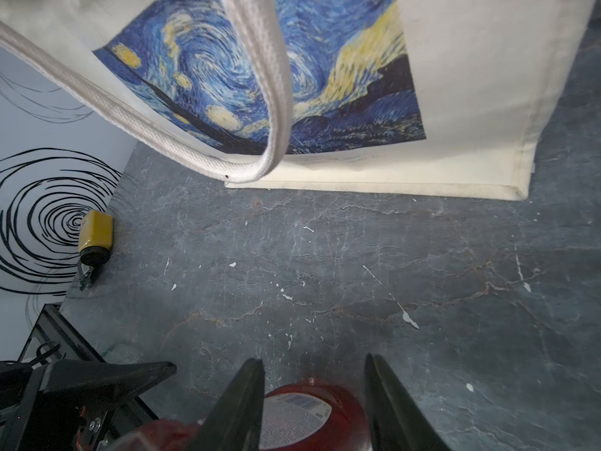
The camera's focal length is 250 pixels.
The distance between the lens and the spot at [345, 258] is 253mm.
Of the pair the spot at [192, 153] and the spot at [195, 290], the one farther out is the spot at [195, 290].
Of the spot at [532, 180] and the spot at [237, 149], the more distant from the viewpoint is the spot at [237, 149].
The camera depth at the spot at [286, 99] is 111mm.
